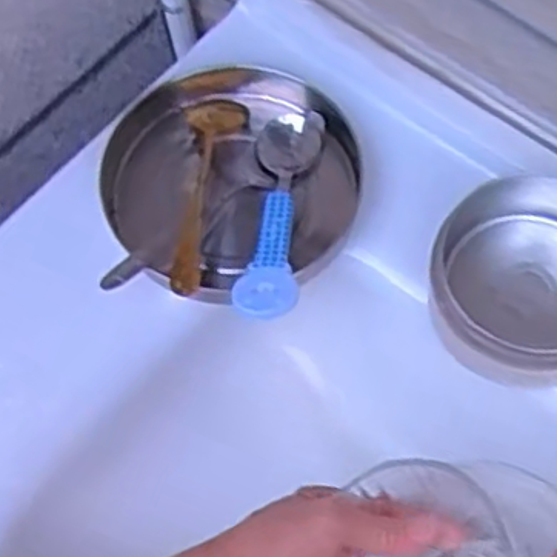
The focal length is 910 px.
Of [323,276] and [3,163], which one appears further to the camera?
[3,163]

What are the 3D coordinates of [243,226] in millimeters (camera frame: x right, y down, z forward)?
(-22, -33, 599)

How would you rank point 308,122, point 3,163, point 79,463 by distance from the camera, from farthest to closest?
point 3,163 > point 308,122 > point 79,463

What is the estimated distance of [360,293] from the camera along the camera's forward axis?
1.946 ft

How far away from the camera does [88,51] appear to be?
30.24 inches

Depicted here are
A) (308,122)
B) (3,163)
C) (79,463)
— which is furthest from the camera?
(3,163)

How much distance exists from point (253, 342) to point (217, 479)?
3.62 inches

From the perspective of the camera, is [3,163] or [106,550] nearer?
[106,550]

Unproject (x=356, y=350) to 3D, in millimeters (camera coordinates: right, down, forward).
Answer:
(52, 48, 600)

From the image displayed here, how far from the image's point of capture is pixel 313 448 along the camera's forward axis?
0.60m

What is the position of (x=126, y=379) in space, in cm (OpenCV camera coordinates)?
(-9.0, 6.0, 54.4)

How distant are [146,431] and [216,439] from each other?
4.7 centimetres

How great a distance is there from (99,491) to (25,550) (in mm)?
53

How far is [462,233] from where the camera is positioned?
52.7 centimetres

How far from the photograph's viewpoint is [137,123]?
23.58 inches

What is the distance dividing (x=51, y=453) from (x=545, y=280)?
12.03 inches

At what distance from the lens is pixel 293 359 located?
0.59 m

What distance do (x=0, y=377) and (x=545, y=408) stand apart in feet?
1.10

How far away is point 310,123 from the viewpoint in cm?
59.1

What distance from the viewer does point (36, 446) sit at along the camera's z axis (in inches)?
20.80

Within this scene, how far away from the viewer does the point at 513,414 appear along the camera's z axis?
589mm

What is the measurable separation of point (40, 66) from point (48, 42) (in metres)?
0.02
